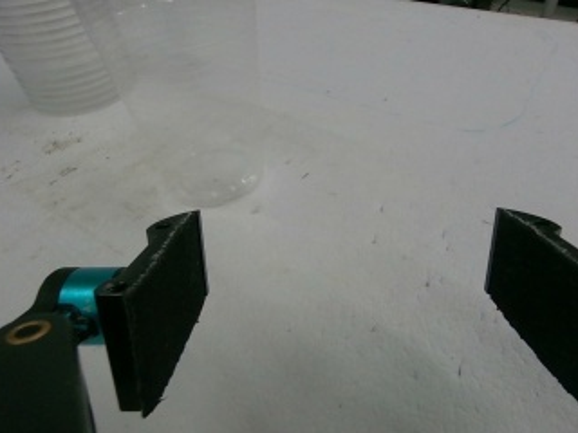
(1) Find the distance between the point at [452, 24] and the camera.
Solution: Relative to the camera, the point at [452, 24] sits at a depth of 32.7 cm.
(2) Is the separation between the point at [223, 374] and the camera under 30 cm?
Solution: yep
(3) How far from the camera would you say the point at [280, 314] is?
Solution: The z-distance from the camera to the point at [280, 314] is 13.9 cm.
